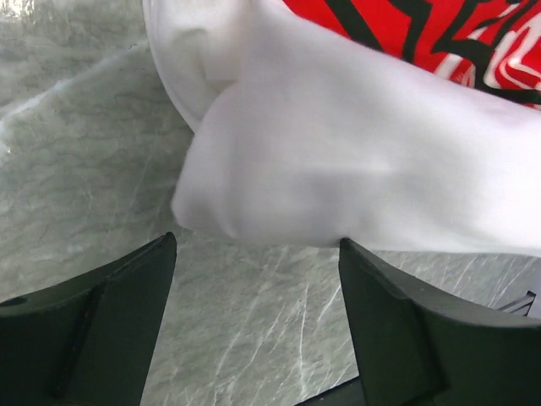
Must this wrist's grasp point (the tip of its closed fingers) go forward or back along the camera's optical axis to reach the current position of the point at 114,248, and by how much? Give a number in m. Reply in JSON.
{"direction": "forward", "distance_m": 0.030}

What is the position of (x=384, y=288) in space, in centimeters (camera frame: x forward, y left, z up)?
(9.2, -3.2, -2.3)

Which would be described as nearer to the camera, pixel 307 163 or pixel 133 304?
pixel 133 304

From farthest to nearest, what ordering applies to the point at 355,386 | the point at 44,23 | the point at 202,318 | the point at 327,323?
1. the point at 355,386
2. the point at 327,323
3. the point at 202,318
4. the point at 44,23

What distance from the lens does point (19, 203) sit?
0.15m

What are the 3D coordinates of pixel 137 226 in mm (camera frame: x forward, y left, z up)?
(182, 73, -12)

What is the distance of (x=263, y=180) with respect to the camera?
0.15m

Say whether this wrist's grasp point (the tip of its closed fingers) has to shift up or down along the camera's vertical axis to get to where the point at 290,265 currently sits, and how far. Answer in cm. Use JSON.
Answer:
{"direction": "down", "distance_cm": 2.8}

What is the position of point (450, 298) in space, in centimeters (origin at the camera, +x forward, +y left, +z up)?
(8.4, -4.6, -2.4)

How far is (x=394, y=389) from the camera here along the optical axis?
0.277 ft

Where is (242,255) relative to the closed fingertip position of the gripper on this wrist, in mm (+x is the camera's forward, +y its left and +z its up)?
(77, 13, -17)

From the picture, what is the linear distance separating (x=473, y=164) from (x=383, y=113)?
0.04 m

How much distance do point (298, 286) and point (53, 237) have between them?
0.17 meters

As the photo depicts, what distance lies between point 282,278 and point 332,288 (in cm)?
6.0

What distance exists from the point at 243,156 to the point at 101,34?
8.1cm

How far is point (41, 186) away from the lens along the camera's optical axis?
5.97 inches

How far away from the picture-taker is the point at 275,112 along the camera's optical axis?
14.1cm

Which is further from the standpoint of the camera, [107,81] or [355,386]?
[355,386]

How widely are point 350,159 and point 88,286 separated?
109 mm

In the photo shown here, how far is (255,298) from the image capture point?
9.75 inches

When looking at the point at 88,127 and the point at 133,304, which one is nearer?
the point at 133,304

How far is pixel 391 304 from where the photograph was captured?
3.40 inches

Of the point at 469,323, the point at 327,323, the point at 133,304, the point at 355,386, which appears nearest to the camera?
the point at 469,323

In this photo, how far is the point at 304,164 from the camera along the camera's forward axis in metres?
0.14

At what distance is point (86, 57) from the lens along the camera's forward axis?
5.60 inches

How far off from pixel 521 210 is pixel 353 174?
0.08 metres

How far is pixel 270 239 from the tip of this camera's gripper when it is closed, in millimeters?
15
